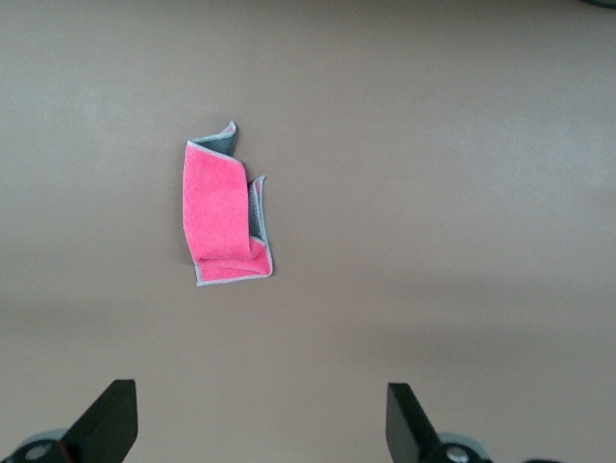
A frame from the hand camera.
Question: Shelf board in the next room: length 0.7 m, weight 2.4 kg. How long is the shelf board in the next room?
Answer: The shelf board is 0.7 m long.

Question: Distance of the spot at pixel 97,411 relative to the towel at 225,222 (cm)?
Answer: 41.9 cm.

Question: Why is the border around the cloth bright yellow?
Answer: The border of the cloth isn't yellow; it's a light grey-blue.

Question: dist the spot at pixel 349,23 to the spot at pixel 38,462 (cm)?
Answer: 55.8 cm.

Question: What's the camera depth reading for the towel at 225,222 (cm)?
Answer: 53.4 cm.

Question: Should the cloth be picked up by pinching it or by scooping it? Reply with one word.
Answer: Pinching

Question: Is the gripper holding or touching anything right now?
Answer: No, the gripper's fingers are open and not holding or touching anything.

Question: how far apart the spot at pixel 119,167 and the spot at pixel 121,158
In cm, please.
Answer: 1.2 cm.

